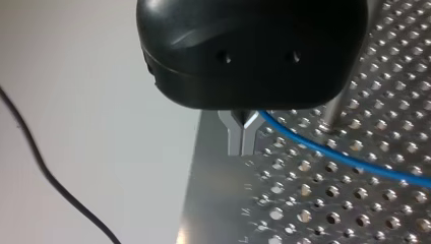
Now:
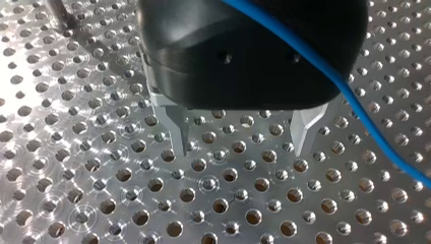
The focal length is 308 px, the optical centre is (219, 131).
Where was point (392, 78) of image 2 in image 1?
out of view
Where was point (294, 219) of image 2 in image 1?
out of view
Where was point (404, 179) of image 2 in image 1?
out of view
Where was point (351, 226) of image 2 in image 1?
out of view
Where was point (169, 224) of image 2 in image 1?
out of view
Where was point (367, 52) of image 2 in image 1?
out of view
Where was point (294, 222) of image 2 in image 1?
out of view
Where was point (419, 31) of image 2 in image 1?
out of view
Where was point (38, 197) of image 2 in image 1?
out of view
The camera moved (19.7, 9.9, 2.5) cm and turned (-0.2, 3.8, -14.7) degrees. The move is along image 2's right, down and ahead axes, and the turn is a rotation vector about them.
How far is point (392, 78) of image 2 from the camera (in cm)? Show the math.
In image 1: out of view, so can't triangulate
Depth by eye: about 23.2 cm
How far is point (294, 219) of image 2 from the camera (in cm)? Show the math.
In image 1: out of view, so can't triangulate
Depth by eye: about 17.8 cm
